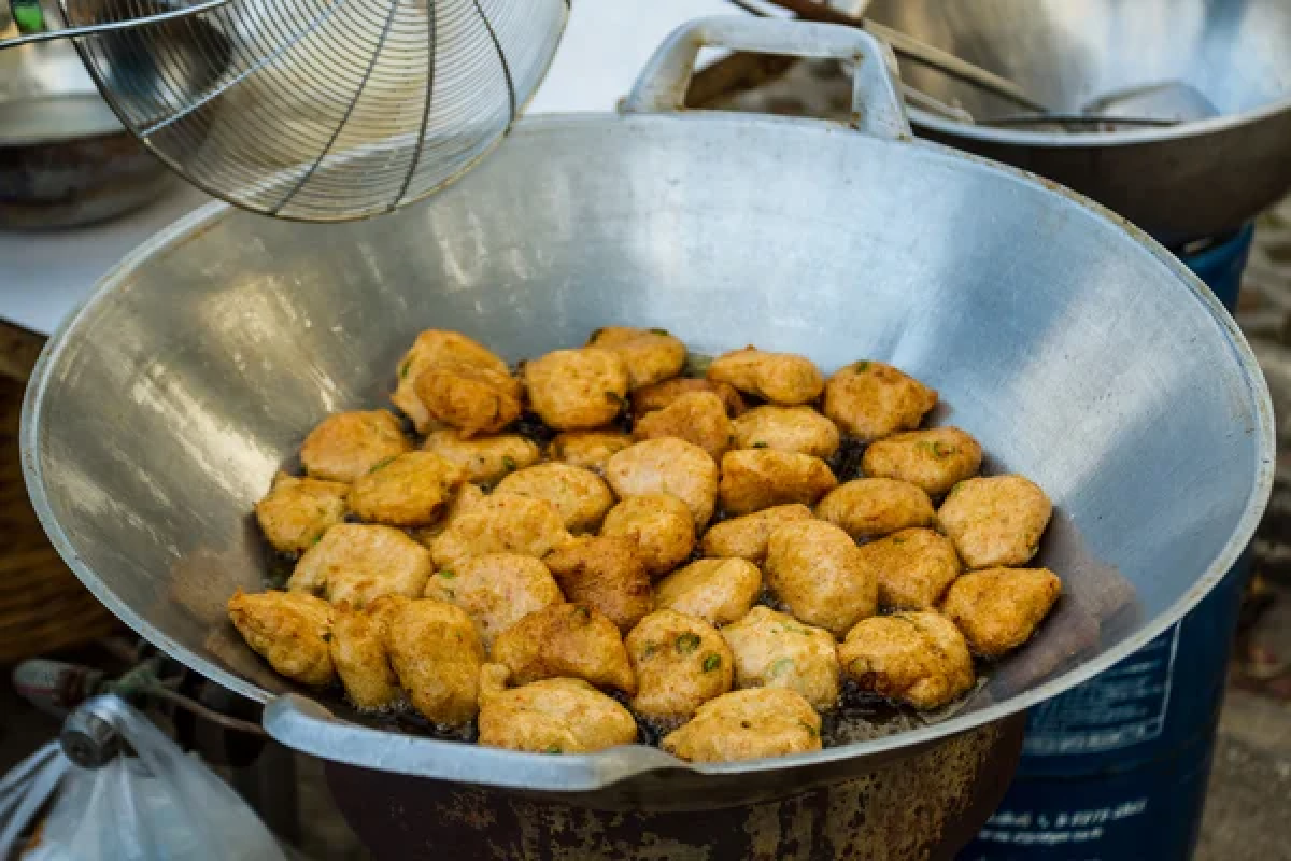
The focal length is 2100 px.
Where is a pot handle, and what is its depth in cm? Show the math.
Position in the image: (452, 754)
Opposite edges: (267, 728), (689, 767)
Apparent span = √((689 - 267)² + (767 - 728)²) = 424 px
True span ≈ 15.0 cm
Distance = focal length × true span / apparent span = 2100 × 15.0 / 424 = 74.3 cm
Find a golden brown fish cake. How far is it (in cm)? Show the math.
Position in the image: (549, 715)
Opposite edges: (480, 704), (635, 728)
Apparent span = √((635 - 480)² + (728 - 704)²) = 157 px
True span ≈ 6.6 cm
Distance = focal length × true span / apparent span = 2100 × 6.6 / 157 = 88.3 cm
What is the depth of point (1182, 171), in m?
1.145
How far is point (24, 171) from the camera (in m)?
1.214
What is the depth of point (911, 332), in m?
1.139
